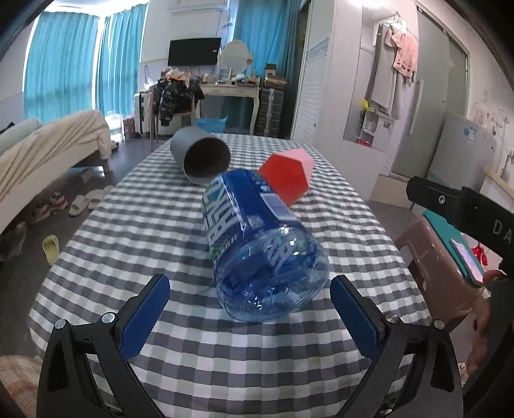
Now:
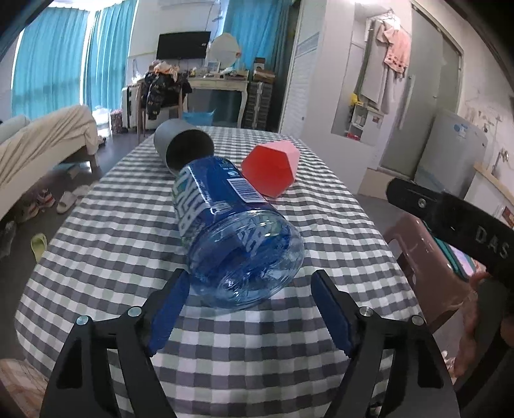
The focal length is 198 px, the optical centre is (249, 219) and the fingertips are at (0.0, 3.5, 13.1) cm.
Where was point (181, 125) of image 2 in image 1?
[197, 133]
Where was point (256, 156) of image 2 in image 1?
[272, 164]
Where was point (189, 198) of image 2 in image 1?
[220, 209]
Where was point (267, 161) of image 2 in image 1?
[282, 169]
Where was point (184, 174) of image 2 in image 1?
[215, 185]
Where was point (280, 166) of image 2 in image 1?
[295, 174]
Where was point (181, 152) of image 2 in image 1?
[199, 160]
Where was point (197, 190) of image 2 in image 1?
[228, 202]
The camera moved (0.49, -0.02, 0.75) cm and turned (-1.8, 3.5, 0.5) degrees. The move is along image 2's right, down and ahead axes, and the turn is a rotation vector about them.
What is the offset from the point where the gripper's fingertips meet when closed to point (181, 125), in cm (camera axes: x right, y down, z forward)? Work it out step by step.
In image 1: (197, 133)
Lens distortion: too large to triangulate
Depth by eye: about 23.9 cm
Right of the camera: about -9.4 cm
Down from the camera: about -13.0 cm
Offset = (right, down, depth) - fingertips = (-9.4, -13.0, 23.9) - (0.0, 3.5, 13.1) = (-9.4, -16.5, 10.8) cm
Between the fingers? no
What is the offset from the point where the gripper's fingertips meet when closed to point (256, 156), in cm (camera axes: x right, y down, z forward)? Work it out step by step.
In image 1: (272, 164)
Lens distortion: small
Without the rotation = (272, 164) rotated by (1.8, -3.5, -0.5) degrees = (259, 157)
Disparity in x = 259 - 256 = 3 px, too small to triangulate
Depth by eye: about 22.7 cm
Right of the camera: about 0.8 cm
Down from the camera: about -7.6 cm
Offset = (right, down, depth) - fingertips = (0.8, -7.6, 22.7) - (0.0, 3.5, 13.1) = (0.8, -11.1, 9.6) cm
Between the fingers? no
